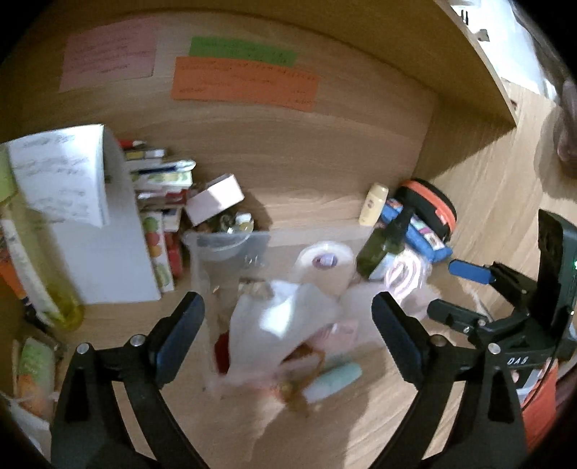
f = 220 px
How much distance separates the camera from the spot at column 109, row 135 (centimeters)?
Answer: Close to 9.7 cm.
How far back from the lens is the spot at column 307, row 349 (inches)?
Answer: 6.4 in or so.
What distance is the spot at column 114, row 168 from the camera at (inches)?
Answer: Looks like 5.0 in.
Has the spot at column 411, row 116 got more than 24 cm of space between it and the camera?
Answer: Yes.
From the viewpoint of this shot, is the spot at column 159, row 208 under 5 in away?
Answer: No.
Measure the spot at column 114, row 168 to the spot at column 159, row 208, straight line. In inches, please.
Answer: They're about 3.0 in apart.
